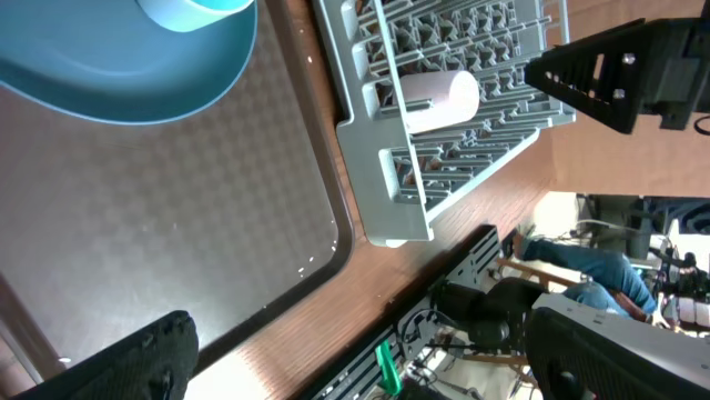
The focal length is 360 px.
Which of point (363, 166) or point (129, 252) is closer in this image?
point (129, 252)

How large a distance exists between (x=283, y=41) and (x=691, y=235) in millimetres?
3129

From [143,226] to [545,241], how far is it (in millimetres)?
2164

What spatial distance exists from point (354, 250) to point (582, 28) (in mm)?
688

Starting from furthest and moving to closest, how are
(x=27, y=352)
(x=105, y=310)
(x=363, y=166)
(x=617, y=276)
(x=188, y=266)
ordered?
(x=617, y=276), (x=363, y=166), (x=188, y=266), (x=105, y=310), (x=27, y=352)

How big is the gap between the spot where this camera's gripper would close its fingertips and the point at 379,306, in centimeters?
41.6

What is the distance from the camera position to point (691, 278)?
187.5 centimetres

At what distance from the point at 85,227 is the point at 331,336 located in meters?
0.283

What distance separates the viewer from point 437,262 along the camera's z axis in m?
0.580

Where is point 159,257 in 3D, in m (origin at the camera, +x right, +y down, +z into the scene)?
(-0.168, 0.048, 0.304)

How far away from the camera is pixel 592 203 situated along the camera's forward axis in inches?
114.04

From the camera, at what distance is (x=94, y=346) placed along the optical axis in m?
0.277

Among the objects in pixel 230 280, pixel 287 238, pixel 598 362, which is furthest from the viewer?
pixel 287 238

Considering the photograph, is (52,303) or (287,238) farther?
(287,238)

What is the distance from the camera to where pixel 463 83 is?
40.9 centimetres

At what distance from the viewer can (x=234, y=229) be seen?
0.347 m

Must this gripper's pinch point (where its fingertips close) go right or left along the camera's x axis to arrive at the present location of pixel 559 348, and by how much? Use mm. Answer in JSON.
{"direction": "right", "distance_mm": 47}

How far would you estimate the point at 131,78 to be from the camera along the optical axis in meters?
0.281

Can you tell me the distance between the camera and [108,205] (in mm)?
277

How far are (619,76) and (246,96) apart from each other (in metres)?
0.299

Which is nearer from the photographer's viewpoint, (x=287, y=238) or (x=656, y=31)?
(x=656, y=31)

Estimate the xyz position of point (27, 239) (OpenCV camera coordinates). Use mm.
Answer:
(-229, 27, 247)

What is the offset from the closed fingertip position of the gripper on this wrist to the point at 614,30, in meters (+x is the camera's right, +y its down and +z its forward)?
(0.163, -0.141, 0.130)

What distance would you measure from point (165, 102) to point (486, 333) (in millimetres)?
429

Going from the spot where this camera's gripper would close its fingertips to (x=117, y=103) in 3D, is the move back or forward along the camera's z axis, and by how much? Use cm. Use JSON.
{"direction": "forward", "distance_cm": 16.8}

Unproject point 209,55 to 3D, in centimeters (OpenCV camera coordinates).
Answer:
(-12.7, -12.4, 30.6)

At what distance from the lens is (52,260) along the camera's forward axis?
0.257m
